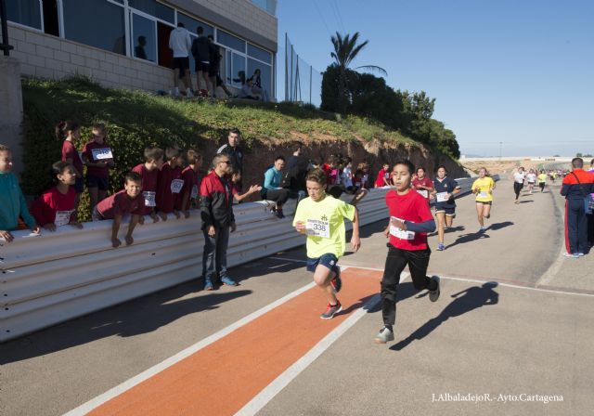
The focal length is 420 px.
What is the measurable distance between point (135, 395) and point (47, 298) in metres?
1.92

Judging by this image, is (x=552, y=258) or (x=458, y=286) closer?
(x=458, y=286)

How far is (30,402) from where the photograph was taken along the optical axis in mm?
3158

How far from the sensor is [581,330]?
4699mm

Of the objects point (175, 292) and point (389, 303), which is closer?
point (389, 303)

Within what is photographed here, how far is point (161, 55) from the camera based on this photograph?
51.1ft

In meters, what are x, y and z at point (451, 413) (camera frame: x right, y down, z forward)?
(1.14, 1.51, 3.08)

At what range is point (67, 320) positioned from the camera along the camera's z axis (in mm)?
4680

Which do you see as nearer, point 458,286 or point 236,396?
point 236,396

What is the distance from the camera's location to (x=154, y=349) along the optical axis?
406 cm

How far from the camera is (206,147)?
1097 cm

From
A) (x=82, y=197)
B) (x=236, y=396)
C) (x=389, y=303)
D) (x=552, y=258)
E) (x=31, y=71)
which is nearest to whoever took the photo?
(x=236, y=396)

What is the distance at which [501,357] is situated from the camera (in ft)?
13.2

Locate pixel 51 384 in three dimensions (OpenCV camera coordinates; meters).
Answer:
(-2.00, 1.44, 3.41)

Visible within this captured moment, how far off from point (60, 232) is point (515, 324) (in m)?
5.22

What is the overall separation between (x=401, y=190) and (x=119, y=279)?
3.60m

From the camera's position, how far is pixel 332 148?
59.9ft

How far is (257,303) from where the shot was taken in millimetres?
5426

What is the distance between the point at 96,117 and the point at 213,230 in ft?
13.8

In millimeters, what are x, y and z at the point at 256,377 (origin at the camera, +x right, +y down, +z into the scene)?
(-344, 1443, 3561)

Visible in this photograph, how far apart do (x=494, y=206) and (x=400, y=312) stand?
1594 cm

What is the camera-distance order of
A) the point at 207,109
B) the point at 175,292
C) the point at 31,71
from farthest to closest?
the point at 207,109 > the point at 31,71 > the point at 175,292

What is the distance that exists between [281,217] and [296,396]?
5234mm
